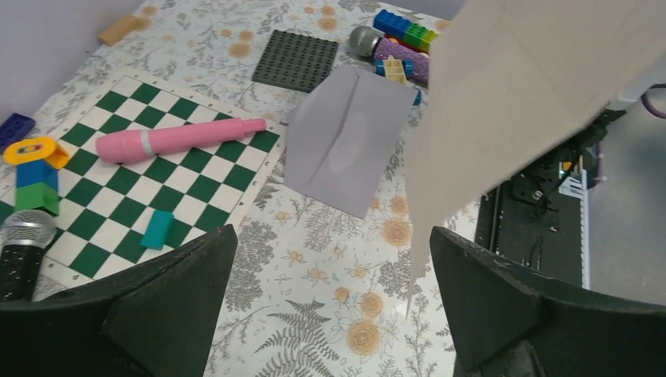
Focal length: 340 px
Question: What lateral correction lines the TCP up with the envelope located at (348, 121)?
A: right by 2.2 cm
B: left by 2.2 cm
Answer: A

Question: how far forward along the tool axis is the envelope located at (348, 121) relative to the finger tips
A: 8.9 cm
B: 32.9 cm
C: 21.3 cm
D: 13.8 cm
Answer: B

